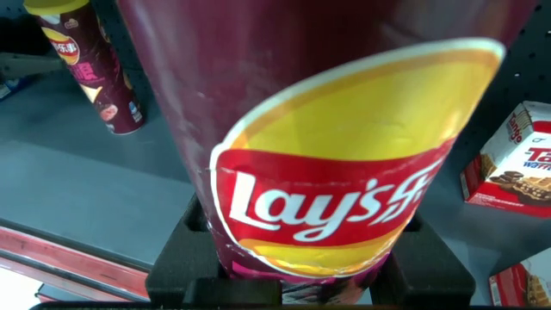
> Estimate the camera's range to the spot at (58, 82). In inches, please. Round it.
21 in
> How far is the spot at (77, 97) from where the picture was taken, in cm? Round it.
50 cm
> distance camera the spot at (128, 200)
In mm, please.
367 mm
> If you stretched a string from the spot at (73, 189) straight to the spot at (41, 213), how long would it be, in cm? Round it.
5 cm
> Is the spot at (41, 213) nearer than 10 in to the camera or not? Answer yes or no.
No
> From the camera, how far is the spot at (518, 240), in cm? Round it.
31 cm
